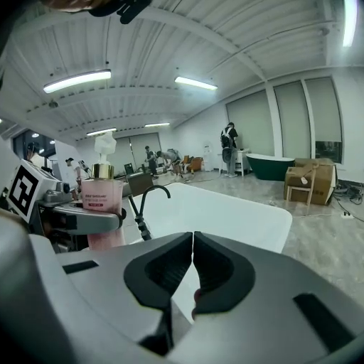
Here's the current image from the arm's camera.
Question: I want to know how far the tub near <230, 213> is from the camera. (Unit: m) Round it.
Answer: Roughly 0.9 m

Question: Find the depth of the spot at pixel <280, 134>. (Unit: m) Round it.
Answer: Roughly 2.0 m

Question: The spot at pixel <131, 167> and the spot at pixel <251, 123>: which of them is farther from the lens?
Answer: The spot at pixel <131, 167>

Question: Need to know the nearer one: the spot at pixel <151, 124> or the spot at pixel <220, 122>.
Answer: The spot at pixel <220, 122>

